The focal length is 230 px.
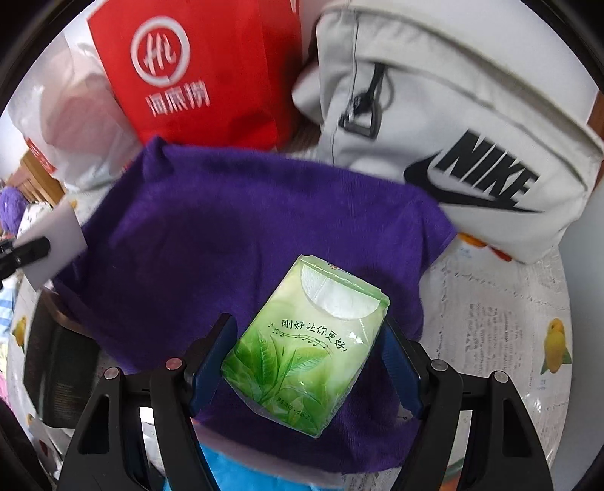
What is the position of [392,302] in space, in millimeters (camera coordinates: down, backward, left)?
(29, -138, -54)

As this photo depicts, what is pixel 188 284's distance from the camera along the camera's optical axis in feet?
0.572

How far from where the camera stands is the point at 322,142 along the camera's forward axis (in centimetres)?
19.4

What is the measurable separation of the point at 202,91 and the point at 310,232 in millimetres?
183

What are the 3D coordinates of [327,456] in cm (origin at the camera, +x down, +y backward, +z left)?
(10.8, -9.1, -1.1)

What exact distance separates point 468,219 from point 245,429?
228 millimetres

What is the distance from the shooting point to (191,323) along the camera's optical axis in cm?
15.8

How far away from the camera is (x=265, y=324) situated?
0.102m

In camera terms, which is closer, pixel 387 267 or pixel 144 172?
pixel 387 267

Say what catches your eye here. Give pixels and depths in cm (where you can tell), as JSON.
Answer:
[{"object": "white block", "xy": [57, 242]}, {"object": "green tissue pack", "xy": [306, 359], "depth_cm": 9.2}]

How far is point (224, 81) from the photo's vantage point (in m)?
0.163

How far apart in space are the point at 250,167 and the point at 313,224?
0.276ft

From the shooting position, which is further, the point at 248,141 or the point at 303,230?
the point at 248,141

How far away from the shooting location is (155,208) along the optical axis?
218 mm

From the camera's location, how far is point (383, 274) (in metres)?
0.157

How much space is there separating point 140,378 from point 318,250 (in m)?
0.151

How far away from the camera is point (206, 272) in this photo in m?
0.179
